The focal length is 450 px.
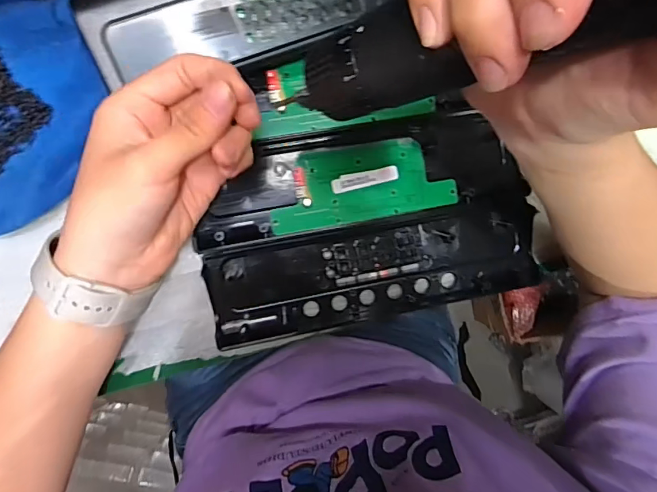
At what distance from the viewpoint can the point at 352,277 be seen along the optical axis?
0.34m

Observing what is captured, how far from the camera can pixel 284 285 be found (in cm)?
34.3

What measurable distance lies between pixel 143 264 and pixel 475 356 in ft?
3.73

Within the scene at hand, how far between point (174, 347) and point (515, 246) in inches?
10.71

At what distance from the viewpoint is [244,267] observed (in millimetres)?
335

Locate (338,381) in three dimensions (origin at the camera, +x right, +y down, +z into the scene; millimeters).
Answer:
(10, 134, 447)

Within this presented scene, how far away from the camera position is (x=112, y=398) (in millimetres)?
1085

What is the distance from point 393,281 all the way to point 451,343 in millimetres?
287

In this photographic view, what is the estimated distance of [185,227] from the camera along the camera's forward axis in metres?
0.26

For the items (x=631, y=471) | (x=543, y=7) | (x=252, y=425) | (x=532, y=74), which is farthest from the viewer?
(x=252, y=425)

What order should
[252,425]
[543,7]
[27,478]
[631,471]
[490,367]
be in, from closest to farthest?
[543,7] < [631,471] < [27,478] < [252,425] < [490,367]

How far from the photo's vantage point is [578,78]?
0.415 feet

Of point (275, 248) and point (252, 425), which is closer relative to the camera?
point (275, 248)

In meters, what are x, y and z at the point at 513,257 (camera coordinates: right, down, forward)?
(0.146, 0.009, 0.353)

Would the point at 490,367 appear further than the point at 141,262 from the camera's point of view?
Yes

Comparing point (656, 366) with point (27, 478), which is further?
point (27, 478)

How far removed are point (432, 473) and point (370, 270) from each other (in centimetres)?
14.3

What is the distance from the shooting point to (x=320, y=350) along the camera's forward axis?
1.603ft

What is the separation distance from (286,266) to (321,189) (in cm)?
6.2

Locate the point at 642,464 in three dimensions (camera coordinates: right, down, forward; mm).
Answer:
(161, 112, 225)

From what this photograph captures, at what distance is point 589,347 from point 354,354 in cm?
25.0

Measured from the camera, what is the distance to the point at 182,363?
345 millimetres

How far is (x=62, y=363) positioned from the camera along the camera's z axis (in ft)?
0.82
